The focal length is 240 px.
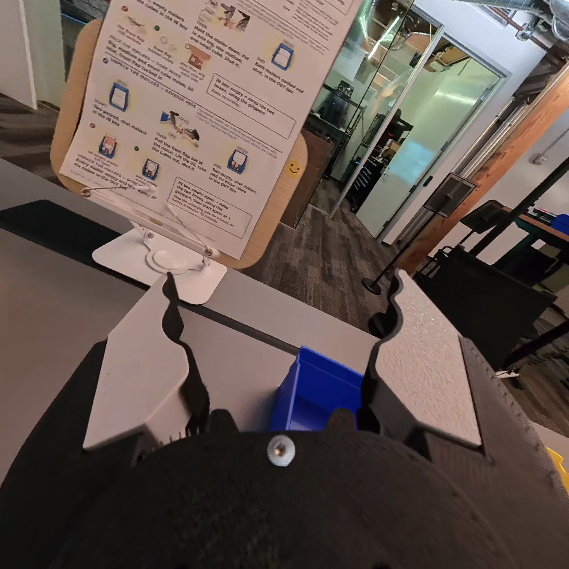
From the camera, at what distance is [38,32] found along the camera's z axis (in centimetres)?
218.2

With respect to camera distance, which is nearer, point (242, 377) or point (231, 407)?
point (231, 407)

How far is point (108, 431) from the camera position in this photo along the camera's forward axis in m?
0.057

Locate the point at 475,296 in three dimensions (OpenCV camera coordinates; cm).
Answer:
(61.5, 3.8, 76.8)

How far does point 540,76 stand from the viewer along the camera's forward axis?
2818 millimetres

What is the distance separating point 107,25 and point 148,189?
0.200m

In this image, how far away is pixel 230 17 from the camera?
1.041 feet

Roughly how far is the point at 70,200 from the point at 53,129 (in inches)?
102.97

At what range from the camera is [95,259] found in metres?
0.435

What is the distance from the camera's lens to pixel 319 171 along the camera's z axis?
2491mm

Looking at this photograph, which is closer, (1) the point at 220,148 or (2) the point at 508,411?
(2) the point at 508,411

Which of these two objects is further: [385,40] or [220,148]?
[385,40]

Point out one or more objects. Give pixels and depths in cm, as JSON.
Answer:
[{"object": "black chair", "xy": [480, 308], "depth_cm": 78.5}, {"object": "blue bin", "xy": [317, 391], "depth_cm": 40.7}]

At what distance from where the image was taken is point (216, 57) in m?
0.324

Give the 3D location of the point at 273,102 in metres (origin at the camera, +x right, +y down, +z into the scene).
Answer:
(-0.016, -0.257, 0.338)

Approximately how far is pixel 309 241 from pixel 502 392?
2.830 m

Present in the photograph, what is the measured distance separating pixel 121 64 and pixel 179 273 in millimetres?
325

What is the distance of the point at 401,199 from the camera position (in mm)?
3850
